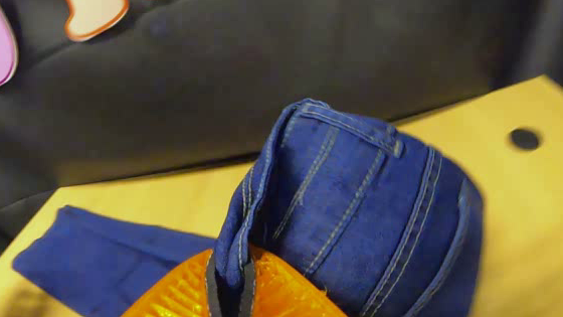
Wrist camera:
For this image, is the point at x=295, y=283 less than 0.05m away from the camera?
No.
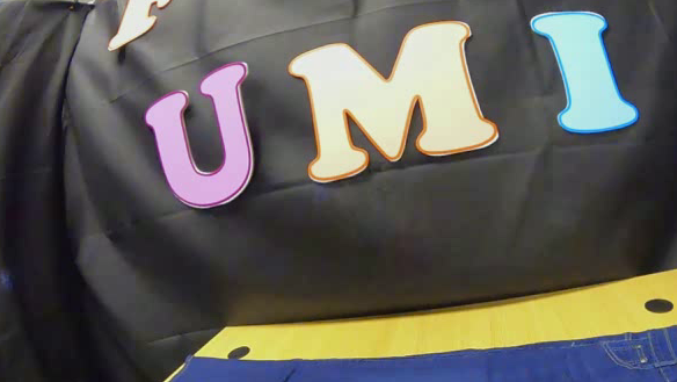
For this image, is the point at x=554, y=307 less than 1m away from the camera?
Yes.
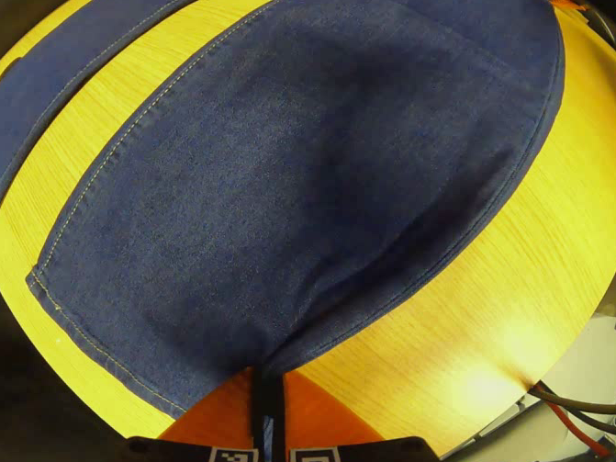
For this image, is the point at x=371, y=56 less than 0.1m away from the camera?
No.
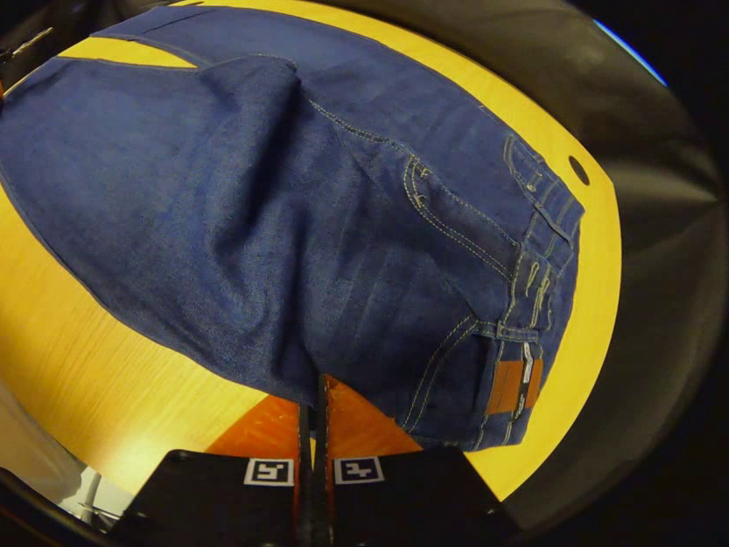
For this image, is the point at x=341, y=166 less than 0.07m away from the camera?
No.
